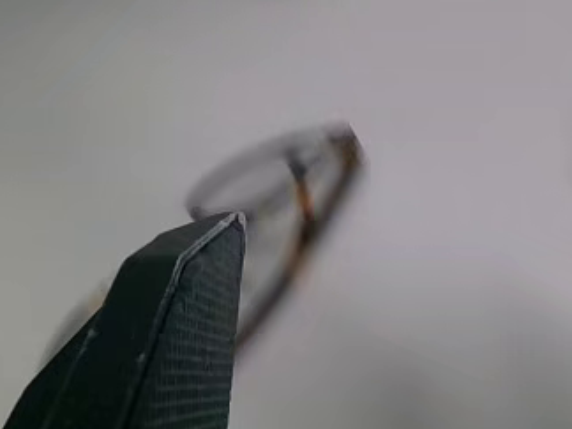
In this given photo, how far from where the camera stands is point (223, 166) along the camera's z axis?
0.816ft

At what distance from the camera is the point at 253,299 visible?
209 mm

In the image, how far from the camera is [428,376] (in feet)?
0.600

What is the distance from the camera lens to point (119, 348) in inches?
2.64

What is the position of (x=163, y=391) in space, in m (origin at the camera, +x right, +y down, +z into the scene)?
(-0.011, 0.017, 0.068)

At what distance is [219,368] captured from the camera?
8.9 centimetres

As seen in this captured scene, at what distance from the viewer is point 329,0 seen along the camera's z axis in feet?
1.099

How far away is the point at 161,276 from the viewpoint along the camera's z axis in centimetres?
7.5

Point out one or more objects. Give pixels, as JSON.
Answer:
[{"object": "thin wire-frame glasses", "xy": [274, 202]}]

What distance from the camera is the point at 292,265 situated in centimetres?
21.8
